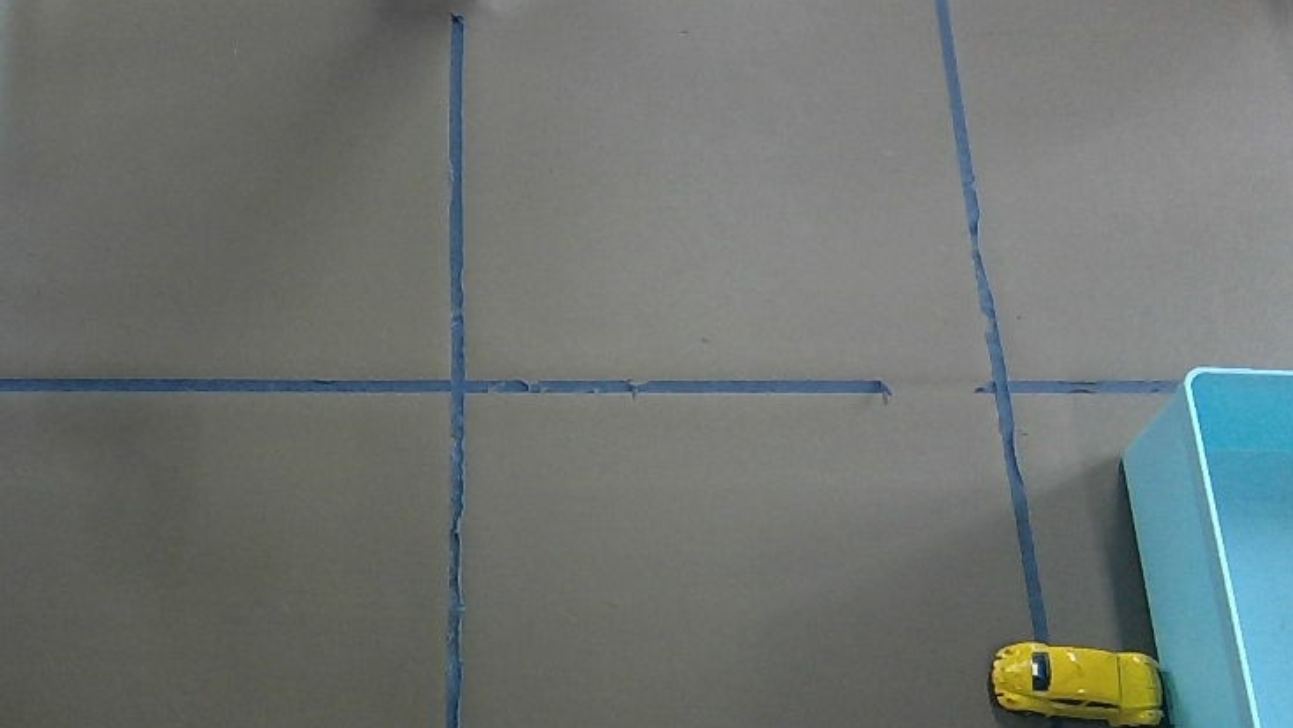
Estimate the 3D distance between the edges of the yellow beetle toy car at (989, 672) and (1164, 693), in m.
0.11
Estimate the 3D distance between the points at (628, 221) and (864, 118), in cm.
21.5
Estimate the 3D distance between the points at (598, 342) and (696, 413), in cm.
9.0
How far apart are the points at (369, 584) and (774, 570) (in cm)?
28.0
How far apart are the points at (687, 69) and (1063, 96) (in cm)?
30.2
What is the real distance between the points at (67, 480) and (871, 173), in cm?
65.5
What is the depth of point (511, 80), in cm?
99.4
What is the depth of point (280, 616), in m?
0.83
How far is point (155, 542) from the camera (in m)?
0.85
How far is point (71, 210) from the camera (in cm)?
94.3
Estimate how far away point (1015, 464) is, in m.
0.88
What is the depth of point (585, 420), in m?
0.89
